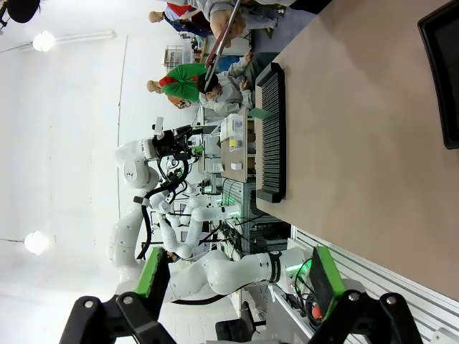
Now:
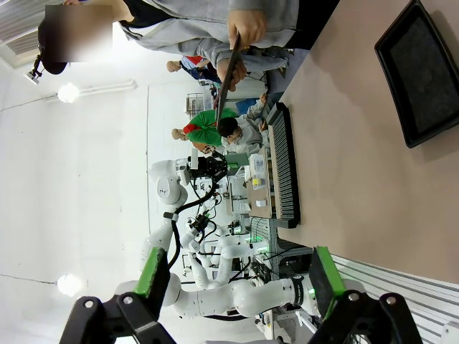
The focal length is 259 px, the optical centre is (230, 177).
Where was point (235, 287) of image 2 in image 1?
[209, 260]
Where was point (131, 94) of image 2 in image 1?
[109, 44]
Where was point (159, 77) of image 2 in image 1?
[139, 27]
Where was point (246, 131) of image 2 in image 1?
[226, 89]
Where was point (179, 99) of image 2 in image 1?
[158, 51]
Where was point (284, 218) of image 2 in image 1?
[266, 189]
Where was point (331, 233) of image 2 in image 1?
[324, 217]
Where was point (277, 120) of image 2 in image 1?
[269, 82]
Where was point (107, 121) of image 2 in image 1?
[81, 71]
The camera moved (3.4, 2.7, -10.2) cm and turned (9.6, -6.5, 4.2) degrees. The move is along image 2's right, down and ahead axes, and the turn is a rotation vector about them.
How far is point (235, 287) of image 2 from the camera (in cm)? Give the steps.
Match in image 1: (209, 260)
Lens distortion: too large to triangulate
Estimated depth ≈ 99.4 cm
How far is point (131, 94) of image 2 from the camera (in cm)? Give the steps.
Match in image 1: (109, 44)
Lens distortion: too large to triangulate
Estimated depth ≈ 550.6 cm
